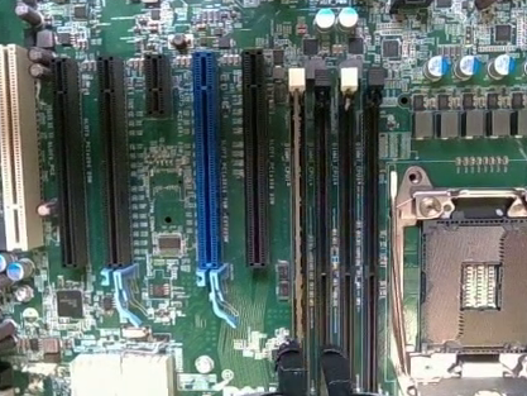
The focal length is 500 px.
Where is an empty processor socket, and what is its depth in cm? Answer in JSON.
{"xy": [483, 280], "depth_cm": 21.4}
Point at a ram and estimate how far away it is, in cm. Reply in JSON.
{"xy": [301, 230], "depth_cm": 21.5}
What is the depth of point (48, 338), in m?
0.228
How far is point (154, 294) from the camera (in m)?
0.224
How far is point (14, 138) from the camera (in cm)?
20.5
